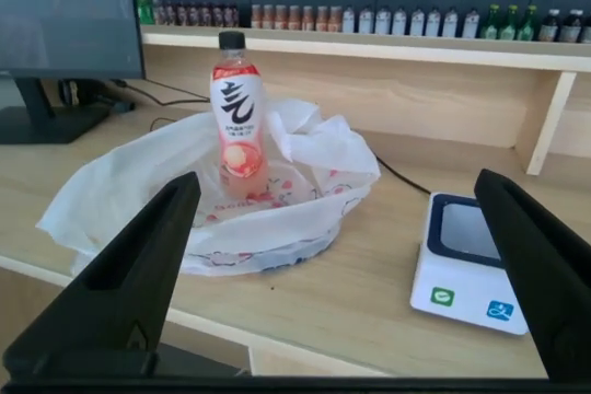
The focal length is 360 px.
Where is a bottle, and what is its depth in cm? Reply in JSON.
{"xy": [239, 100], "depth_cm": 42.1}
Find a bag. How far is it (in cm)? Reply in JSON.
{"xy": [255, 234], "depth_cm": 36.0}
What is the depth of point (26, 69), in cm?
65.2
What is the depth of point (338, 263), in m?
0.392
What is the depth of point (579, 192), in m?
0.515
